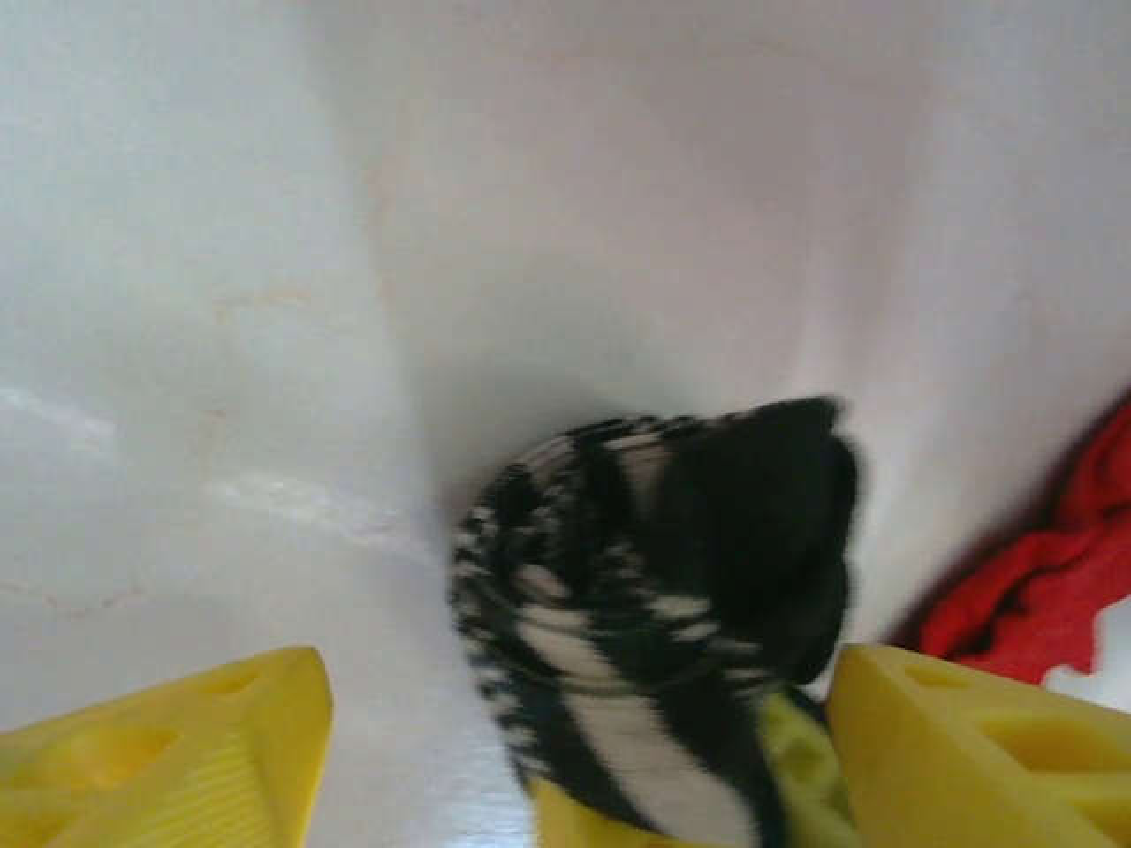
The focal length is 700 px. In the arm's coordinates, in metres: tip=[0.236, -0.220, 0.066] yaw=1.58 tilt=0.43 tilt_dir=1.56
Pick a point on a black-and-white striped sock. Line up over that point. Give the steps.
Black-and-white striped sock: pixel (637, 619)
Where the gripper would land: (556, 645)
Gap right in the image: about 0.008 m
Gap up in the image: about 0.007 m
Image right, in the arm's axes = (cos(yaw), sin(yaw)) = (cos(1.58), sin(1.58)) = (-0.009, 1.000)
Image up, in the arm's axes = (-sin(yaw), cos(yaw)) = (-1.000, -0.009)
Move = gap right * image right + gap up * image up = 0.008 * (-0.009, 1.000) + 0.007 * (-1.000, -0.009) = (-0.007, 0.008) m
New position = tip + move = (0.236, -0.220) + (-0.007, 0.008) = (0.229, -0.212) m
Distance to move = sqrt((-0.007)^2 + 0.008^2) = 0.011 m
Lined up before the move (within 0.02 m)? 0.011 < 0.02, so yes
